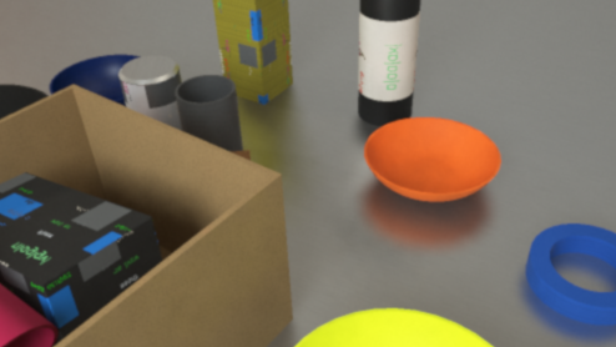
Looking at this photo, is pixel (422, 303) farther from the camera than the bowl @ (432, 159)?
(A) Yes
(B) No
B

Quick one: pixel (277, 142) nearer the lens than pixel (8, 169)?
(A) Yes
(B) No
B

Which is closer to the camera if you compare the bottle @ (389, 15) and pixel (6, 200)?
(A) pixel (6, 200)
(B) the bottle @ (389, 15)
A

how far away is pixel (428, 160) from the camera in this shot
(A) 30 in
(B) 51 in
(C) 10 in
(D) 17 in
A

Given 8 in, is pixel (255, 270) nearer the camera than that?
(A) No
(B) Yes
A

